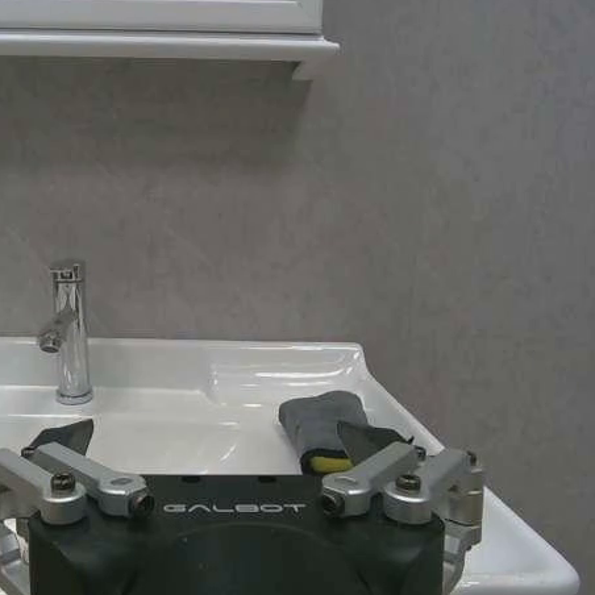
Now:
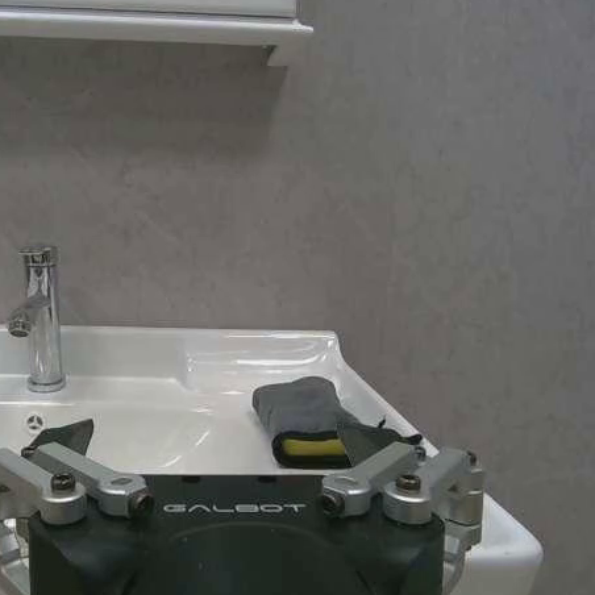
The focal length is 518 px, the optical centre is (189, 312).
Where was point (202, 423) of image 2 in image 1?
[228, 436]
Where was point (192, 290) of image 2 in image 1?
[217, 302]
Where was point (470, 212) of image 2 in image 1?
[497, 222]
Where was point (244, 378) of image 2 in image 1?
[269, 391]
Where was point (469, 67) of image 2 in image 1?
[495, 77]
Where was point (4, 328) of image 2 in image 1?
[34, 341]
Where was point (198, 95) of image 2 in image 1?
[222, 110]
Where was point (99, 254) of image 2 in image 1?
[125, 268]
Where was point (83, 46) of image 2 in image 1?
[109, 64]
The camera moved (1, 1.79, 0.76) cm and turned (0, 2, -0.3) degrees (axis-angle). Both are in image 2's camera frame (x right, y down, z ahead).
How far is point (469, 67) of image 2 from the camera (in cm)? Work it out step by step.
Match in image 1: (495, 77)
Lens distortion: small
Corrected for the turn = (495, 77) rotated by (0, -2, 0.3) degrees = (472, 83)
Parallax in y = 83 - 67 = 16 px
Pixels from centre = 83 - 312 = -229 px
Depth = (focal length × move down - pixels from centre × move ahead) / parallax = (518 × 1.79 - (-229) × 0.76) / 16 = (927.22 - (-174.04)) / 16 = 1101.26 / 16 = 68.8 cm
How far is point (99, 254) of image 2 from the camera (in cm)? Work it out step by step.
Match in image 1: (125, 268)
Lens distortion: small
Corrected for the turn = (125, 268) rotated by (0, -2, 0.3) degrees = (107, 267)
Parallax in y = 267 - 254 = 13 px
Pixels from centre = 267 - 312 = -45 px
Depth = (focal length × move down - pixels from centre × move ahead) / parallax = (518 × 1.79 - (-45) × 0.76) / 13 = (927.22 - (-34.2)) / 13 = 961.42 / 13 = 74.0 cm
